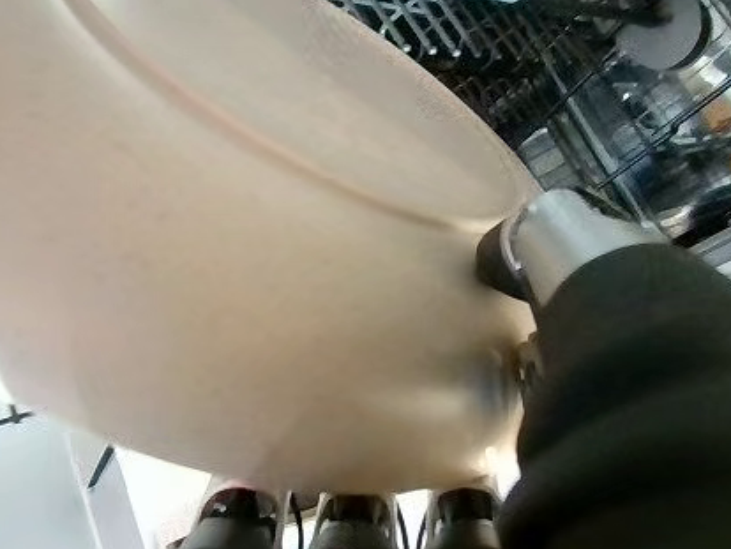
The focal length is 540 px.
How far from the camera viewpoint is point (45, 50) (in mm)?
84

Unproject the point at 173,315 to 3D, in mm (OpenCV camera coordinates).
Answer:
(-28, 6, 82)

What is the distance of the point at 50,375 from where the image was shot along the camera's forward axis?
0.264 ft

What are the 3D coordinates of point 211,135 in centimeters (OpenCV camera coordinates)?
(-2.4, -2.2, 8.8)

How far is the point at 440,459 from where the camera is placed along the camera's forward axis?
0.097 meters

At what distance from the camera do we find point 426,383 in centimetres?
9.4

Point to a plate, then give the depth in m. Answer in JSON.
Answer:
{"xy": [184, 173], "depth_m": 0.084}

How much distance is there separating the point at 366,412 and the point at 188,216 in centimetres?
4.2

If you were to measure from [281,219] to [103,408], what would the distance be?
0.038 meters

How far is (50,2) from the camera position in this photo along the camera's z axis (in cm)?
8.7

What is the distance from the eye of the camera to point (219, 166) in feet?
0.284

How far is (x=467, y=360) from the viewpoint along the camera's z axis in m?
0.098

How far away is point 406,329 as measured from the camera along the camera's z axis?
3.65 inches

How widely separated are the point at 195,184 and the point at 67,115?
0.76 inches
